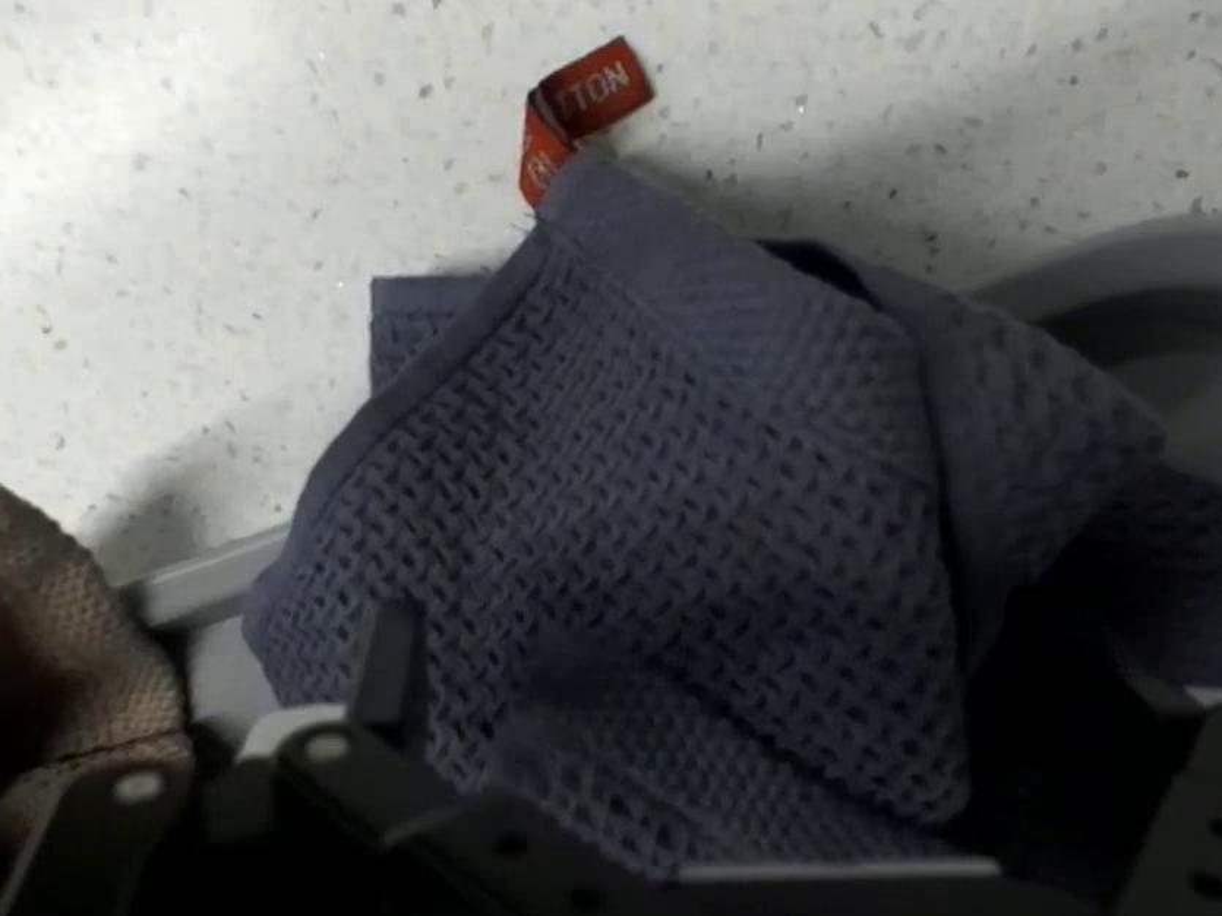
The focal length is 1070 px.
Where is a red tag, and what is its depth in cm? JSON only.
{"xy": [597, 91], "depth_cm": 20.7}
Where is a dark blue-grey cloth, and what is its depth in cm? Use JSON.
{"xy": [666, 482], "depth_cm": 16.2}
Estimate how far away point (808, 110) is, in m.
0.206
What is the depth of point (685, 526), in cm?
16.0
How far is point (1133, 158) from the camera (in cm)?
20.2
